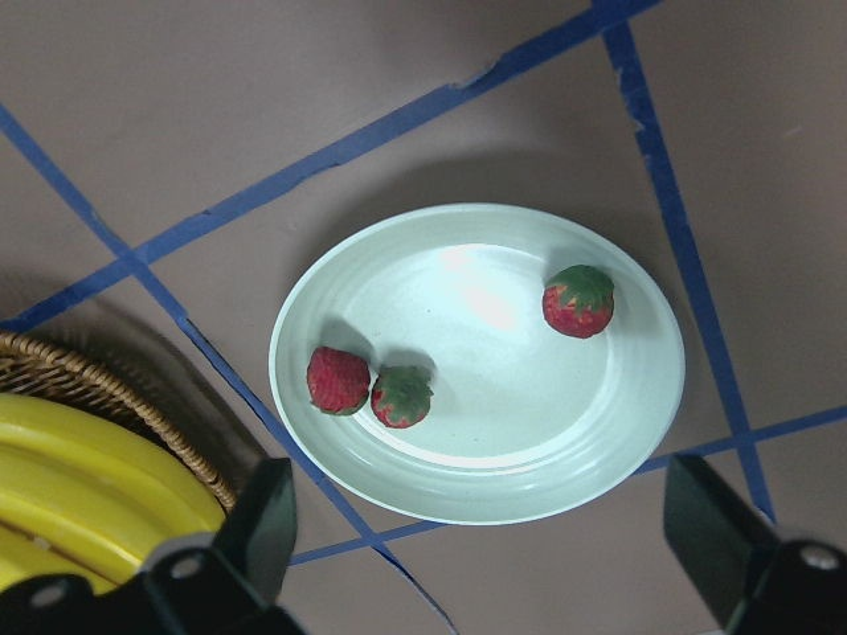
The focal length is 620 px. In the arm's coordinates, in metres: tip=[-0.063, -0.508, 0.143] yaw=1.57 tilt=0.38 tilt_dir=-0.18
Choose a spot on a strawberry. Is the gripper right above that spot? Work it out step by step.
Strawberry: pixel (577, 303)
Where the gripper would land: (486, 242)
Gap right in the picture ~ 0.039 m
Gap up in the picture ~ -0.019 m
Picture right, in the arm's axes = (cos(yaw), sin(yaw)) = (cos(1.57), sin(1.57)) = (0.001, 1.000)
Picture up, in the arm's axes = (-sin(yaw), cos(yaw)) = (-1.000, 0.001)
Move = gap right * picture right + gap up * picture up = 0.039 * (0.001, 1.000) + (-0.019) * (-1.000, 0.001) = (0.019, 0.039) m
Goal = tip + move = (-0.063, -0.508) + (0.019, 0.039) = (-0.044, -0.469) m
Distance to move = sqrt(0.019**2 + 0.039**2) = 0.043 m
Lined up (within 0.02 m)? 0.043 >= 0.02, so no
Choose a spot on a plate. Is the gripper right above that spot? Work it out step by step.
Plate: pixel (545, 417)
Where the gripper would land: (486, 242)
Gap right in the picture ~ 0.034 m
Gap up in the picture ~ -0.107 m
Picture right, in the arm's axes = (cos(yaw), sin(yaw)) = (cos(1.57), sin(1.57)) = (0.001, 1.000)
Picture up, in the arm's axes = (-sin(yaw), cos(yaw)) = (-1.000, 0.001)
Move = gap right * picture right + gap up * picture up = 0.034 * (0.001, 1.000) + (-0.107) * (-1.000, 0.001) = (0.107, 0.034) m
Goal = tip + move = (-0.063, -0.508) + (0.107, 0.034) = (0.044, -0.474) m
Distance to move = sqrt(0.107**2 + 0.034**2) = 0.112 m
Lined up (within 0.02 m)? 0.112 >= 0.02, so no
